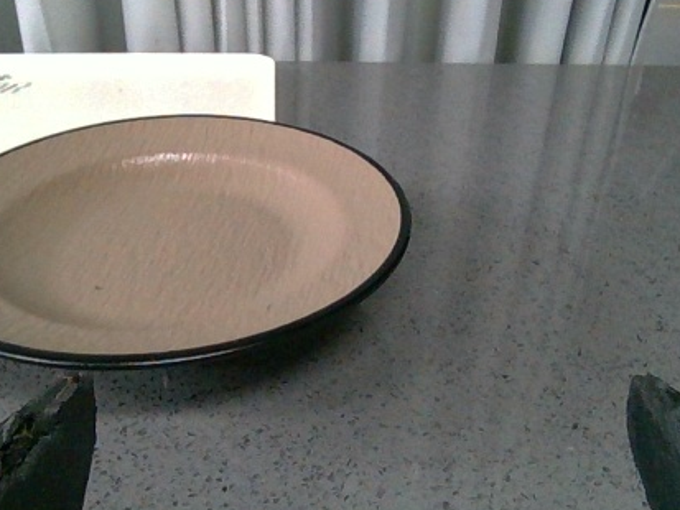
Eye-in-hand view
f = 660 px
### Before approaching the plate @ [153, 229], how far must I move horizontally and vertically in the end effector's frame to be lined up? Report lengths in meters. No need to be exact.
0.08 to the left, then 0.09 down

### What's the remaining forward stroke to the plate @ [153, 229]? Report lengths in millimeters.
223

